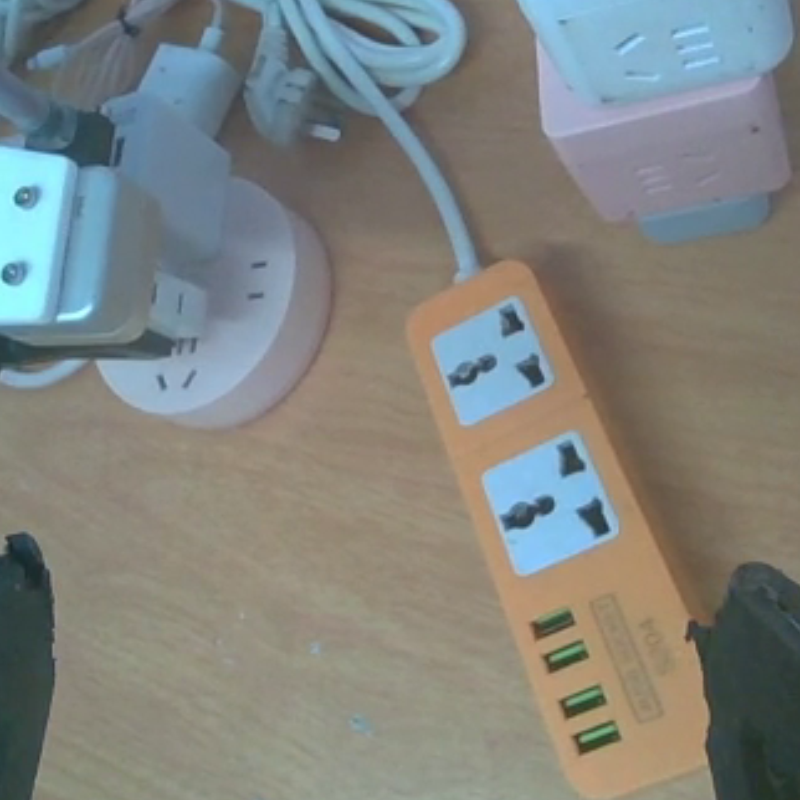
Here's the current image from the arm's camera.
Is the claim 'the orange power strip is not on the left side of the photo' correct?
yes
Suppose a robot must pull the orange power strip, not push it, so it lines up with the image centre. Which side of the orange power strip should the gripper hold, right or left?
left
